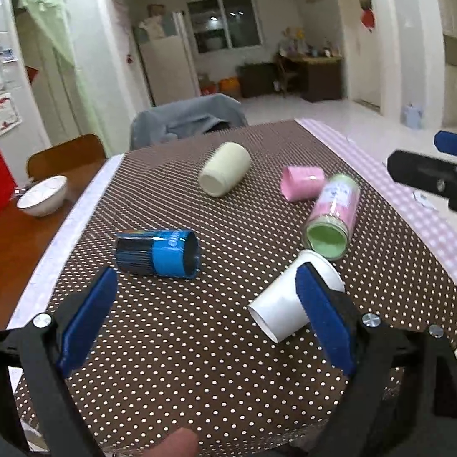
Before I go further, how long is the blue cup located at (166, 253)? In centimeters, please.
11.9
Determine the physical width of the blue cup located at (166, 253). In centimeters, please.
6.0
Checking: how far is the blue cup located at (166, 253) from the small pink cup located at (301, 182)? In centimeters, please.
25.0
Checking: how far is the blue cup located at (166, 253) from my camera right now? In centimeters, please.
31.9
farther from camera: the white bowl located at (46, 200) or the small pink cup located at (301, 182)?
white bowl
